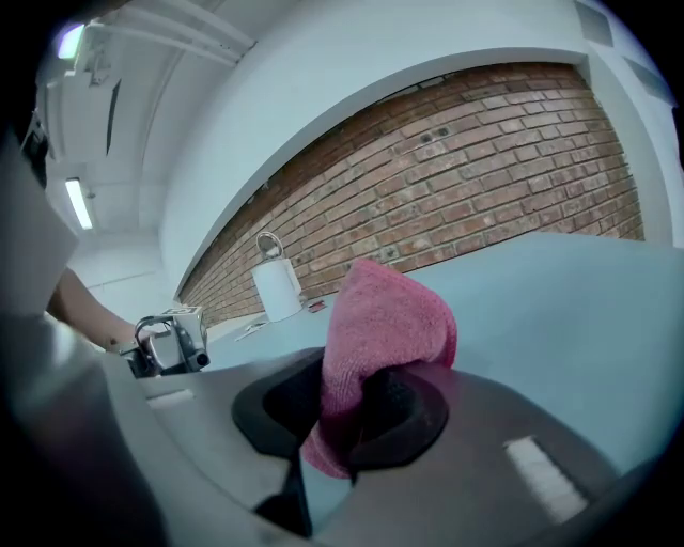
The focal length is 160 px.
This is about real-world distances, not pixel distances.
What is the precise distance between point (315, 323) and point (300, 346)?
0.363ft

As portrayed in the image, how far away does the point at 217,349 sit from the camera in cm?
42.1

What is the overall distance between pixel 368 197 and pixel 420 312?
574 millimetres

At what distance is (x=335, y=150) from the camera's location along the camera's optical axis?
1.921 ft

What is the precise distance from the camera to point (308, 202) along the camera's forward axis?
68.8cm

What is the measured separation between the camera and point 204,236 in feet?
3.189

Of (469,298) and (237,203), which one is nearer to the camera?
(469,298)

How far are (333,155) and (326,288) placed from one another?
0.586 metres

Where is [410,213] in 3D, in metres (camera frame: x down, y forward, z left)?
(-0.200, 0.519, -0.235)

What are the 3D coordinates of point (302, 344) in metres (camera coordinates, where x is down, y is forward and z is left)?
(0.145, 0.295, 0.079)

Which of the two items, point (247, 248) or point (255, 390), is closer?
point (255, 390)

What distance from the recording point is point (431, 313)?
87 mm

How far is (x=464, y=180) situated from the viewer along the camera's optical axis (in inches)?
16.46

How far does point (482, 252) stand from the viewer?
0.401 m

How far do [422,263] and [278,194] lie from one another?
0.747 metres

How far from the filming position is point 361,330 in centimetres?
8.3

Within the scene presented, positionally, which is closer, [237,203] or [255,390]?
[255,390]

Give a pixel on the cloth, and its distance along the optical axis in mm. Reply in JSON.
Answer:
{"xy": [379, 322], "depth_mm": 84}
